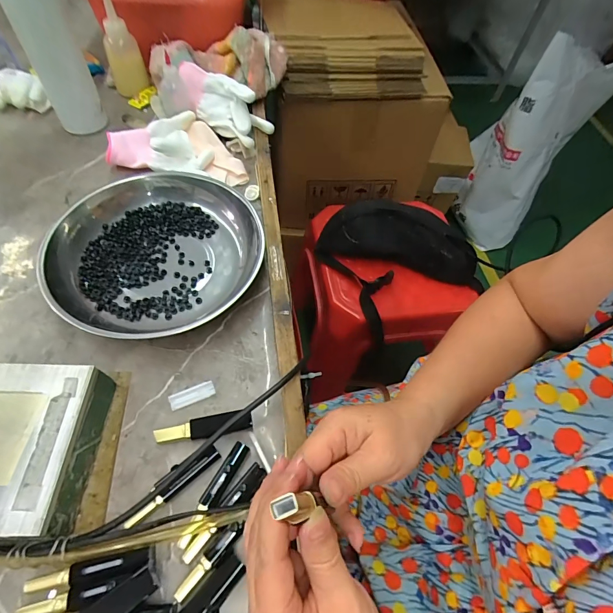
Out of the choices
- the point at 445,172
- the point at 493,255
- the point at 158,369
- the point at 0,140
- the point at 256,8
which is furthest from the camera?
the point at 493,255

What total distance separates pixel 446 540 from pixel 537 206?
4.822ft

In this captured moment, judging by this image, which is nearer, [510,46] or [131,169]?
[131,169]

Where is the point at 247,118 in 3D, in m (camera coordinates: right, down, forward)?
(-0.080, -0.256, 0.493)

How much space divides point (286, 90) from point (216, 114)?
14.0 cm

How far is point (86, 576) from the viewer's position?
255mm

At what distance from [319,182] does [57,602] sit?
28.54 inches

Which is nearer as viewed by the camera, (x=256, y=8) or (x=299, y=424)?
(x=299, y=424)

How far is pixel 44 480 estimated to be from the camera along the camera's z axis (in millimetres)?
258

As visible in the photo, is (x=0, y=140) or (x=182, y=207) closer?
(x=182, y=207)

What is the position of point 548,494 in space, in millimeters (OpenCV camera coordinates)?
(126, 97, 188)

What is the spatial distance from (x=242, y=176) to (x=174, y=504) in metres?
0.397

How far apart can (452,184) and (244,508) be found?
1163 millimetres

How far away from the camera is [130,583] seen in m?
0.249

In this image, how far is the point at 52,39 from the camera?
17.65 inches

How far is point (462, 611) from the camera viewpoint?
10.49 inches

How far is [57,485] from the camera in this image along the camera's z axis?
0.260 m

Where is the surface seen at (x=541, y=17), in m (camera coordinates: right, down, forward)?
(0.988, -1.213, 1.523)

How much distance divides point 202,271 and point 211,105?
10.56 inches

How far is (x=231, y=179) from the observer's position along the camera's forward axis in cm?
50.2

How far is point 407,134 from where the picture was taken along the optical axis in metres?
0.726

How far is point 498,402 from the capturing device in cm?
25.6

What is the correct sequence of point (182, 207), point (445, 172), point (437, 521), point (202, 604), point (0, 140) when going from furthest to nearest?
point (445, 172)
point (0, 140)
point (182, 207)
point (437, 521)
point (202, 604)
